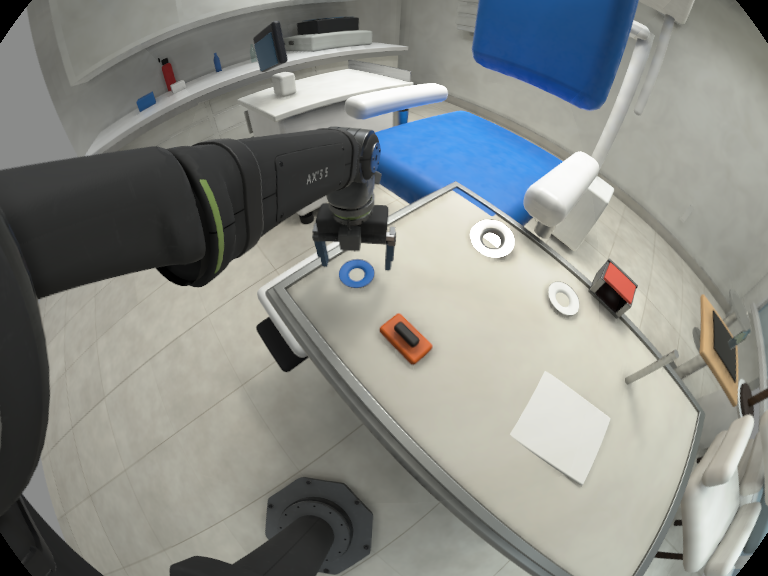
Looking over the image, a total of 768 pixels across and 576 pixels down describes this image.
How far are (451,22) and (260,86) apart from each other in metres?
2.850

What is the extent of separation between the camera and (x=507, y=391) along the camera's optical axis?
1.381ft

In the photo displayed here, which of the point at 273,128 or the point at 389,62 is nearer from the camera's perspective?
the point at 273,128

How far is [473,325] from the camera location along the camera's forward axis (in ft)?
1.617

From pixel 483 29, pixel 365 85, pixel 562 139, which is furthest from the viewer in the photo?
pixel 562 139

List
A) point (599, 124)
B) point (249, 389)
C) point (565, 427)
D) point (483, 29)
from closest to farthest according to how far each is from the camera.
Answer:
1. point (565, 427)
2. point (483, 29)
3. point (249, 389)
4. point (599, 124)

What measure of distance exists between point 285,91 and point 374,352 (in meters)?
1.532

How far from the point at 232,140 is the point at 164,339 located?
1723 millimetres

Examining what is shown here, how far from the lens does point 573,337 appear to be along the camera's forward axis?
0.477 m

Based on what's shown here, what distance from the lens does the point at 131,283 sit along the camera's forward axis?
1472mm

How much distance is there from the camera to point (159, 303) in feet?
4.572

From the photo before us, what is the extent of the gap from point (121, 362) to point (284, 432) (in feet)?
4.099

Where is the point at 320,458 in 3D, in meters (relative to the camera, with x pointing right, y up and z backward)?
(-0.274, -0.737, -1.006)

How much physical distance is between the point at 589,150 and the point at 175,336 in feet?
14.083

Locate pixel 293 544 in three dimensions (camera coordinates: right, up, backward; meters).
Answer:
(-0.233, -0.660, -0.458)

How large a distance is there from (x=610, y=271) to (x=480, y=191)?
16.70 inches

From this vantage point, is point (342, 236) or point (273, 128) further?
point (273, 128)

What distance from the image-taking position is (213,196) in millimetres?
102

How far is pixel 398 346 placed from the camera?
45.5 cm

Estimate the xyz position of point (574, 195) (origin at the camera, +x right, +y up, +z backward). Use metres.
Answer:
(0.499, 0.242, -0.570)

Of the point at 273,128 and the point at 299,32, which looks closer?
the point at 273,128

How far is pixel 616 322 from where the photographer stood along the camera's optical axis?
49.6 cm

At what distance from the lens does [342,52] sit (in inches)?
76.24
